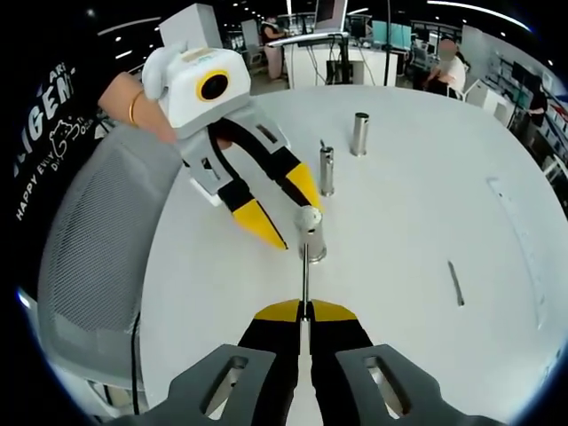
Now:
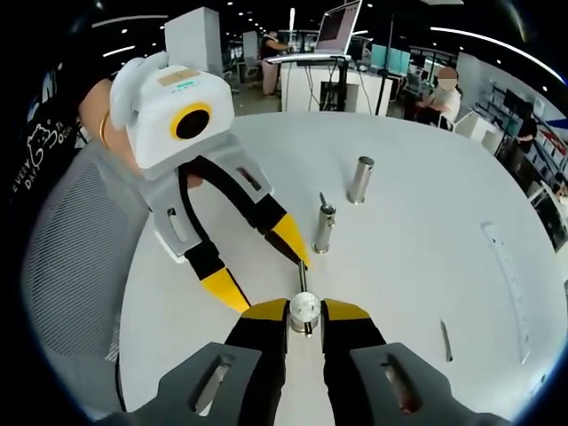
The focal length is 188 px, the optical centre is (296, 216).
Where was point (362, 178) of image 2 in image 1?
[361, 132]
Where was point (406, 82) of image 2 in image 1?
[412, 56]
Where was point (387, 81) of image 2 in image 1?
[392, 56]
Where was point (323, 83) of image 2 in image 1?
[328, 63]
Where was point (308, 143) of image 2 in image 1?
[313, 112]
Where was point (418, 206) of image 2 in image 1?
[419, 158]
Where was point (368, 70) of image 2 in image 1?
[372, 46]
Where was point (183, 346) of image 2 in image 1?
[203, 289]
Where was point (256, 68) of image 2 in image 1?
[259, 55]
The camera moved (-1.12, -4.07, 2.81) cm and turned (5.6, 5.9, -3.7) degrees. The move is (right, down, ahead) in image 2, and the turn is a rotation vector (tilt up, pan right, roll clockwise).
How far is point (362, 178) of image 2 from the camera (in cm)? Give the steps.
In image 1: (361, 132)
Lens distortion: too large to triangulate
Depth ≈ 21.5 cm
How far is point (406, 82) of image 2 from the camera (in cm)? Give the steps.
In image 1: (412, 56)
Lens distortion: too large to triangulate
Depth ≈ 278.2 cm
